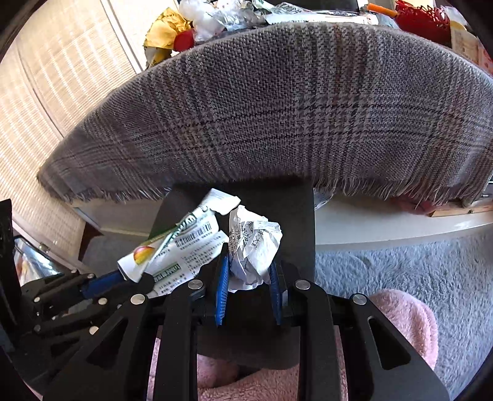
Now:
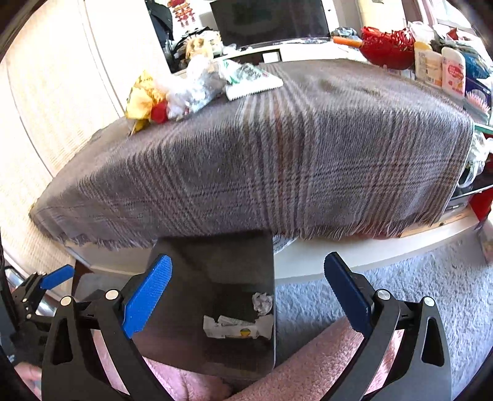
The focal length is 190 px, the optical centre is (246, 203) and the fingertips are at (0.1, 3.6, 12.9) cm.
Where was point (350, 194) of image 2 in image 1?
[406, 141]
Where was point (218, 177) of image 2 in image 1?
[257, 91]
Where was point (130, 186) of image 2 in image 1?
[142, 111]
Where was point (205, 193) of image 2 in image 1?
[237, 115]
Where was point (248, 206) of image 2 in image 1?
[290, 138]
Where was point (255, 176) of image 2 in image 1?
[304, 95]
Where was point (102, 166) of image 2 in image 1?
[111, 95]
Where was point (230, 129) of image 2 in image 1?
[278, 30]
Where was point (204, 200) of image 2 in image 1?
[235, 127]
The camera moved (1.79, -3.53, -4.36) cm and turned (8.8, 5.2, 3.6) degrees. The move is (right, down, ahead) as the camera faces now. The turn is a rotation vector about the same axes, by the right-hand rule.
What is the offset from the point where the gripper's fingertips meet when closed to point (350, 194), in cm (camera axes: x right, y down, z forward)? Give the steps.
In image 1: (406, 141)
Lens distortion: too large to triangulate
Estimated depth: about 18.0 cm
Right of the camera: about 11.0 cm
Down from the camera: about -0.9 cm
From the fingertips = (right, down, depth) - fingertips = (11.0, -0.9, 18.0) - (0.1, 3.6, 12.9) = (10.9, -4.5, 5.1) cm
If I closed now, would that point be between the fingertips? no
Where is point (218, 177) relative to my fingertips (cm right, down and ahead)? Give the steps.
In image 1: (257, 91)
Lens distortion: too large to triangulate
Estimated depth: about 17.1 cm
Right of the camera = (x - centre x) * depth / focal length = (218 - 246) * 17.1 / 190 = -2.5 cm
Down from the camera = (y - centre y) * depth / focal length = (177 - 203) * 17.1 / 190 = -2.3 cm
From the fingertips = (right, down, depth) - fingertips = (-2.5, -2.3, 17.1) - (0.1, 3.6, 12.9) = (-2.6, -5.9, 4.2) cm
If I closed now, would that point be between the fingertips? no
